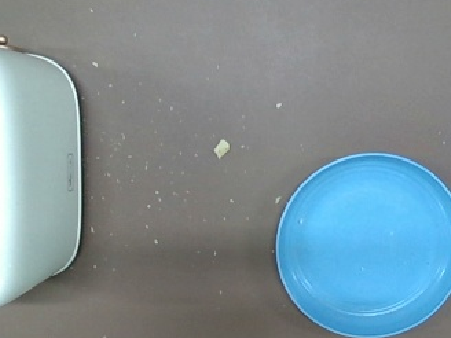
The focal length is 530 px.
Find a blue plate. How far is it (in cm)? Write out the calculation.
Location: (371, 232)
Edge pixels: (371, 153), (371, 337)
Size in the image = 337 − 153 = 184 px
Actual size ≈ 19.8 cm
Depth = focal length × actual size / size in the image = 530 × 19.8 / 184 = 57.0 cm
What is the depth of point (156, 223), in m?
0.58
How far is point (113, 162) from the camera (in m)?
0.57
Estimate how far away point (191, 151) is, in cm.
56.6
